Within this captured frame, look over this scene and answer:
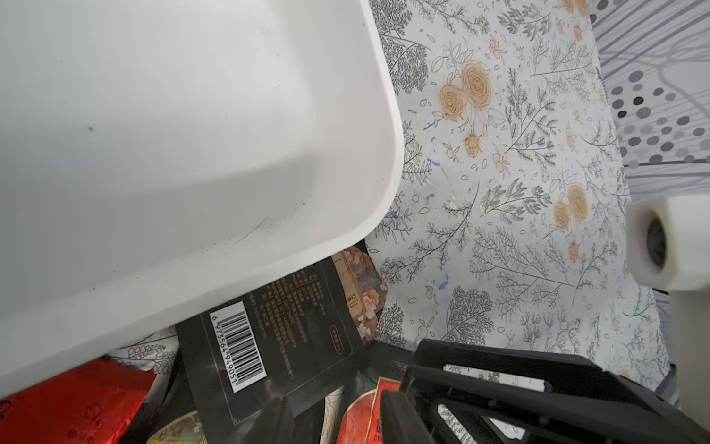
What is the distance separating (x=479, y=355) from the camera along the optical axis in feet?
0.509

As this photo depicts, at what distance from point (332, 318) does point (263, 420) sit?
0.327ft

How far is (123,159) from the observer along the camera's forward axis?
0.137 meters

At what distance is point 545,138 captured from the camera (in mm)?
352

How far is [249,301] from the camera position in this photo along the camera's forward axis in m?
0.155

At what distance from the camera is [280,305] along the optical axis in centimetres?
16.2

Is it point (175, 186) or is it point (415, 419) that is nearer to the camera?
point (415, 419)

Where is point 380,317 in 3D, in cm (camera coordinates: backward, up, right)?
(-21.3, -6.0, 1.6)

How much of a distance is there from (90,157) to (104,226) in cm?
2.9

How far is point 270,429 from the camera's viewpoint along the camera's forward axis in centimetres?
7.4

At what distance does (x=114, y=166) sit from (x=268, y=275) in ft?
0.299

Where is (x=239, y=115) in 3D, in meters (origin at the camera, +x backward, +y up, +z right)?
(-0.170, 0.054, -0.064)

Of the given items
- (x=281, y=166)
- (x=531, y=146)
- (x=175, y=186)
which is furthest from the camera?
(x=531, y=146)

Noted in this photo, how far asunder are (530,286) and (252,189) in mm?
266

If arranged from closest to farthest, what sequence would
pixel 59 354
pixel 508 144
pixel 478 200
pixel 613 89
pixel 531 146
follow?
pixel 59 354
pixel 478 200
pixel 508 144
pixel 531 146
pixel 613 89

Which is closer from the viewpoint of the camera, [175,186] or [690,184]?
[175,186]

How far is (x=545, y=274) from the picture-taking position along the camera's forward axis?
12.72 inches

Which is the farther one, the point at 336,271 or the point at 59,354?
the point at 336,271

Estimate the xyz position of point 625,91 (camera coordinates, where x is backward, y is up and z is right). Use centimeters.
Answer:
(-49.2, 17.5, 38.6)

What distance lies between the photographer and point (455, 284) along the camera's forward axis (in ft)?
0.832

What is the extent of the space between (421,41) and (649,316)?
0.450 m

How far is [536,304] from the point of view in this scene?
309mm

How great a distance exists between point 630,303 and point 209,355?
49.1 cm
